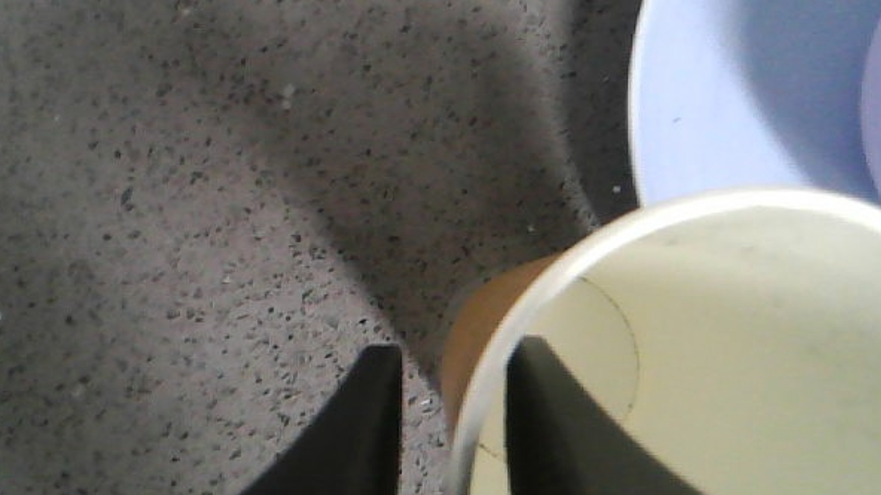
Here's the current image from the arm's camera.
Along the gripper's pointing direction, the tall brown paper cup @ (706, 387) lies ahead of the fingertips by 0.044 m.
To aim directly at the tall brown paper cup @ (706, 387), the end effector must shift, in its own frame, down.
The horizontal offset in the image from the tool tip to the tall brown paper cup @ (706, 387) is 0.060 m to the right.
